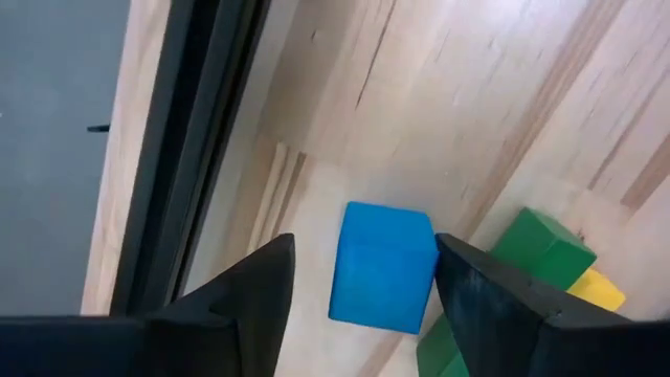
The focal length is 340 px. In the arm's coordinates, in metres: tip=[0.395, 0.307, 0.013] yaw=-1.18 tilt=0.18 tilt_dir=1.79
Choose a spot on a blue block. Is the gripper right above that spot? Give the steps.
Blue block: pixel (382, 266)
Going straight down, the gripper lands at: (368, 250)
Error right in the picture: about 0.005 m
Error up in the picture: about 0.002 m
Picture right, in the arm's axes = (cos(yaw), sin(yaw)) = (cos(-1.18), sin(-1.18)) = (0.381, -0.925)
Picture up, in the arm's axes = (-sin(yaw), cos(yaw)) = (0.925, 0.381)
Move = error right * picture right + error up * picture up = 0.005 * (0.381, -0.925) + 0.002 * (0.925, 0.381) = (0.004, -0.004) m
Target = tip + move = (0.395, 0.307) + (0.004, -0.004) = (0.399, 0.303) m
Distance to move = sqrt(0.004^2 + (-0.004)^2) = 0.006 m
Lined up (within 0.02 m)? 0.006 < 0.02, so yes
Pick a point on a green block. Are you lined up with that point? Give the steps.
Green block: pixel (539, 246)
Going straight down, the gripper lands at: (368, 250)
Error right in the picture: about 0.051 m
Error up in the picture: about 0.004 m
Picture right, in the arm's axes = (cos(yaw), sin(yaw)) = (cos(-1.18), sin(-1.18)) = (0.381, -0.925)
Picture up, in the arm's axes = (-sin(yaw), cos(yaw)) = (0.925, 0.381)
Move = error right * picture right + error up * picture up = 0.051 * (0.381, -0.925) + 0.004 * (0.925, 0.381) = (0.023, -0.046) m
Target = tip + move = (0.395, 0.307) + (0.023, -0.046) = (0.418, 0.261) m
Distance to move = sqrt(0.023^2 + (-0.046)^2) = 0.051 m
Lined up (within 0.02 m)? 0.051 >= 0.02, so no
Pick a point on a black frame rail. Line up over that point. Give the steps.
Black frame rail: pixel (200, 137)
Going straight down, the gripper lands at: (368, 250)
Error right in the picture: about -0.059 m
Error up in the picture: about 0.034 m
Picture right, in the arm's axes = (cos(yaw), sin(yaw)) = (cos(-1.18), sin(-1.18)) = (0.381, -0.925)
Picture up, in the arm's axes = (-sin(yaw), cos(yaw)) = (0.925, 0.381)
Move = error right * picture right + error up * picture up = -0.059 * (0.381, -0.925) + 0.034 * (0.925, 0.381) = (0.009, 0.068) m
Target = tip + move = (0.395, 0.307) + (0.009, 0.068) = (0.404, 0.375) m
Distance to move = sqrt(0.009^2 + 0.068^2) = 0.069 m
Already lined up (within 0.02 m)? 0.069 >= 0.02, so no
